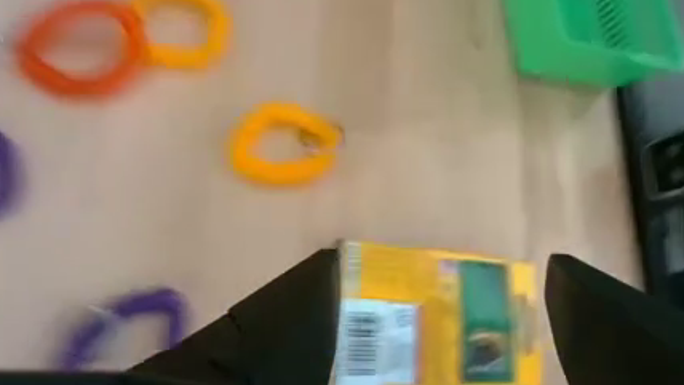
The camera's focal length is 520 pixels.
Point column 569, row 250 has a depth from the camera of thirty centimetres.
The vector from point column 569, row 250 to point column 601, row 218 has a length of four centimetres.
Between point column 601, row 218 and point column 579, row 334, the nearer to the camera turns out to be point column 579, row 334.
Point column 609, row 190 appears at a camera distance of thirty-three centimetres.
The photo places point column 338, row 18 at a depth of thirty centimetres.
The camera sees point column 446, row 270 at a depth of twenty-seven centimetres.
